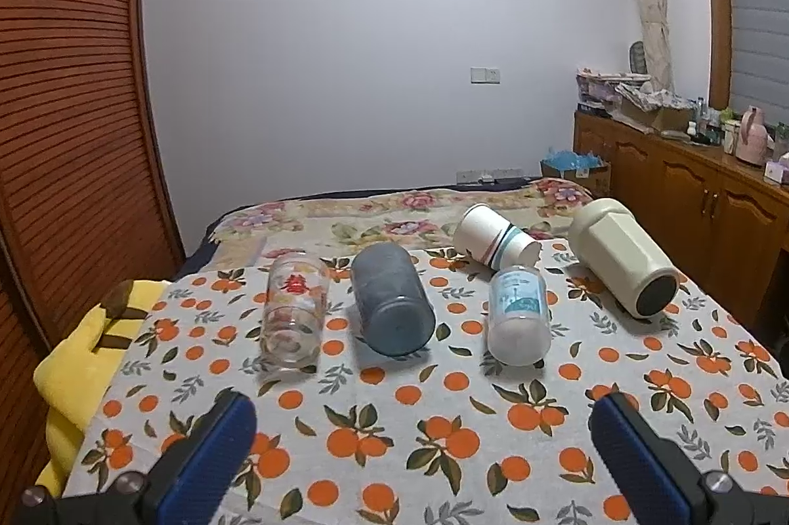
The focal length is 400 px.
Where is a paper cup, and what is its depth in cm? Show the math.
Position in the image: (499, 245)
Edges: (483, 264), (511, 223)
Apparent size = √((511 - 483)² + (264 - 223)²) = 50 px
Physical size ≈ 5.7 cm
Distance from the camera = focal length × physical size / apparent size = 400 × 5.7 / 50 = 45.6 cm
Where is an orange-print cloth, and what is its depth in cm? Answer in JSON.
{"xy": [430, 505], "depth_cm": 23.0}
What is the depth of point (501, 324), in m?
0.321
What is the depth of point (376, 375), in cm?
33.4
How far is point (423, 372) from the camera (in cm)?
33.7
